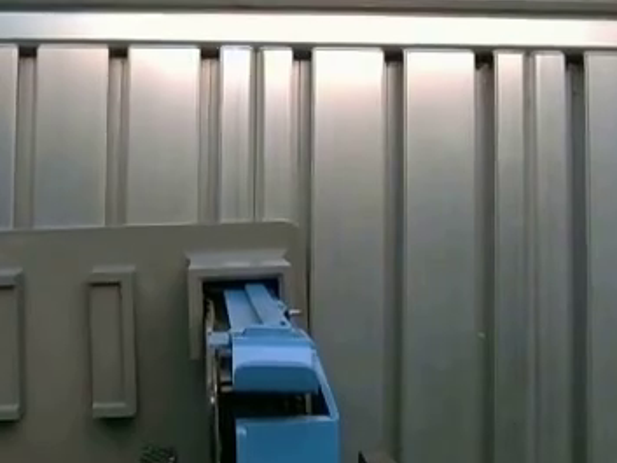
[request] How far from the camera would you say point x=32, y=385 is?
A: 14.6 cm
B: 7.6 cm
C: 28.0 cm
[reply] C
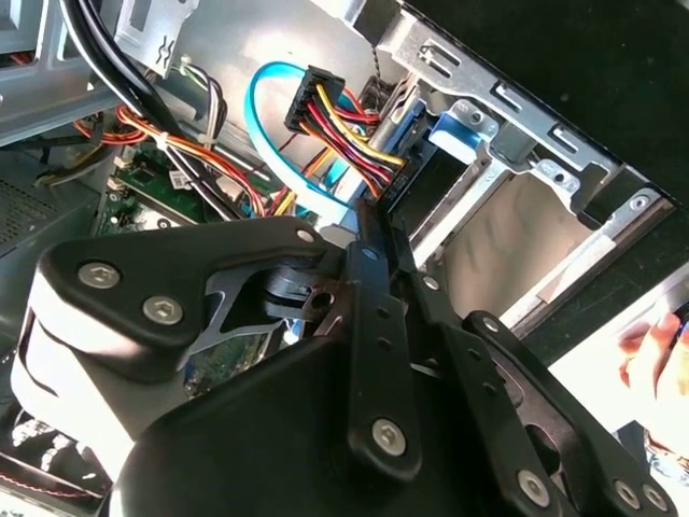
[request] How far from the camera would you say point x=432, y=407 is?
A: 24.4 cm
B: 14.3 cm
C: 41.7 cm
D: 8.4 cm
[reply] D
